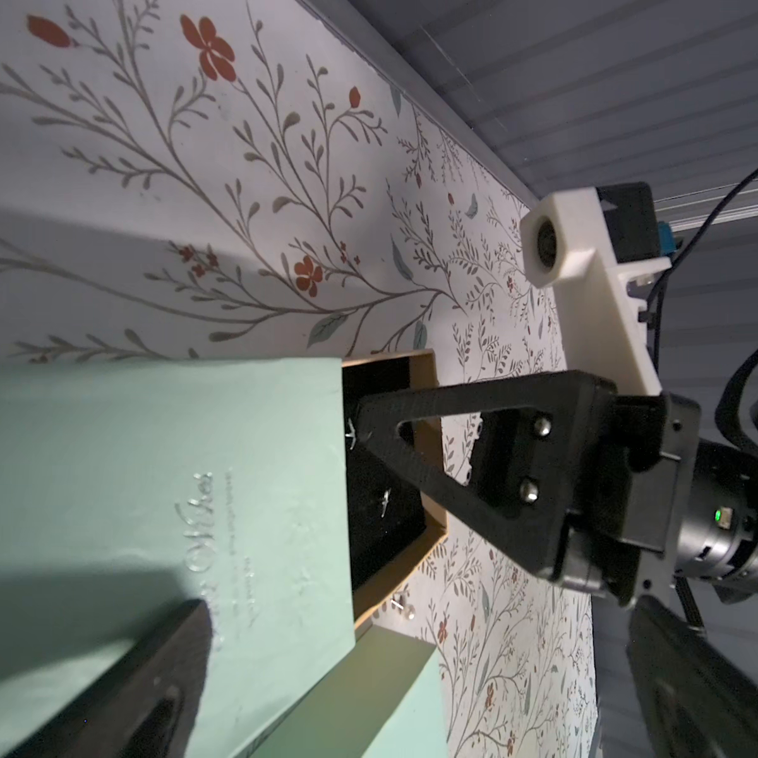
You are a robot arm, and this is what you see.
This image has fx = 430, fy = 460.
Taken left-right from the claw, the mint-green box lid at <94, 493> is located 0.061 meters to the left.
The vertical component of the mint-green box lid at <94, 493>'s offset from the gripper axis, in the wrist image, is 0.033 meters up.
